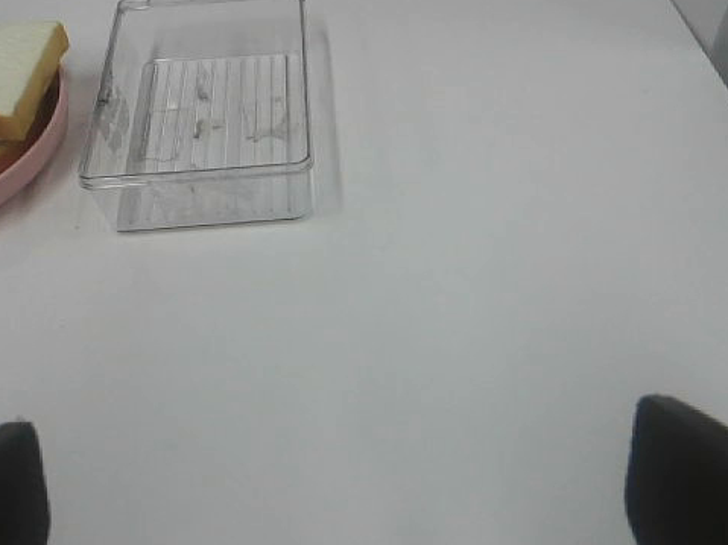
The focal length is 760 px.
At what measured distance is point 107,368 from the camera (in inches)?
15.74

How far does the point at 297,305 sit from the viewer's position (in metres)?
0.42

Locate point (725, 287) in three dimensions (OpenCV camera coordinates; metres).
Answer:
(0.196, 0.008, 0.427)

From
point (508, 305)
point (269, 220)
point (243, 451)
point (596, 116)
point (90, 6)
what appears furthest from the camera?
point (90, 6)

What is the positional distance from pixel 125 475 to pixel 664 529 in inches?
11.88

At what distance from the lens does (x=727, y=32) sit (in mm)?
538

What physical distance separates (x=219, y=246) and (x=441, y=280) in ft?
0.44

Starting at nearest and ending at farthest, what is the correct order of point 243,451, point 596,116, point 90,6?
point 243,451 → point 596,116 → point 90,6

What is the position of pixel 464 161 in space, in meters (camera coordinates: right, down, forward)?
(0.064, -0.071, 0.493)

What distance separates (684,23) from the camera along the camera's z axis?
0.58 metres

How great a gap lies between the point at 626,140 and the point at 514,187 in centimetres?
8.6

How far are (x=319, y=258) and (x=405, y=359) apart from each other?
0.08 meters

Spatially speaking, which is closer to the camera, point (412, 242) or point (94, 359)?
point (94, 359)

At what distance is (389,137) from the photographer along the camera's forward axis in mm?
510

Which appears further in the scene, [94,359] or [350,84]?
[350,84]

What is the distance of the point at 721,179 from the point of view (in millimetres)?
478

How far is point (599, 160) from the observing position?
49.1cm

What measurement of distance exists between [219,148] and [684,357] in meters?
0.31

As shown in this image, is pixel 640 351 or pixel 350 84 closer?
pixel 640 351

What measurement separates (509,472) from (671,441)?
263 mm

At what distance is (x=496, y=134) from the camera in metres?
0.51

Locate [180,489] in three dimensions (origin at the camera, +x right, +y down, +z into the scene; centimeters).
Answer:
(-8.7, 10.3, 35.8)

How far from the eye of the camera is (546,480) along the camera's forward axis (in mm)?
359
